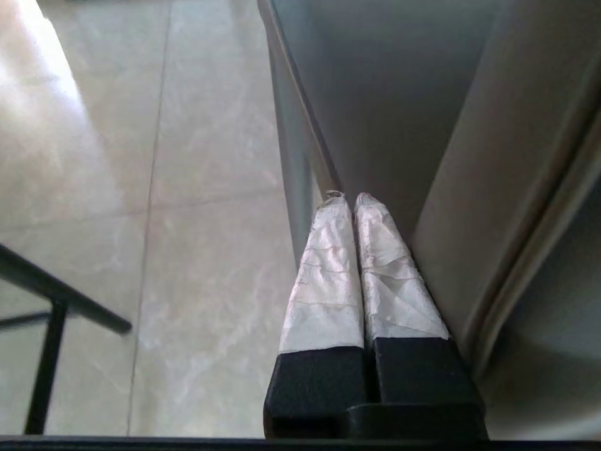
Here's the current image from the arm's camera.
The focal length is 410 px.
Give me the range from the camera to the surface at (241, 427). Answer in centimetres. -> 66.2 cm
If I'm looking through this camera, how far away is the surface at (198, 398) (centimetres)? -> 69.5 cm
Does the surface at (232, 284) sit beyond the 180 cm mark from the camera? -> No
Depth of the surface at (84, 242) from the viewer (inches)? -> 35.8 in
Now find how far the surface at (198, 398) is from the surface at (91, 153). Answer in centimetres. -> 72.4 cm
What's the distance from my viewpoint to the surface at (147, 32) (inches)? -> 56.8 in
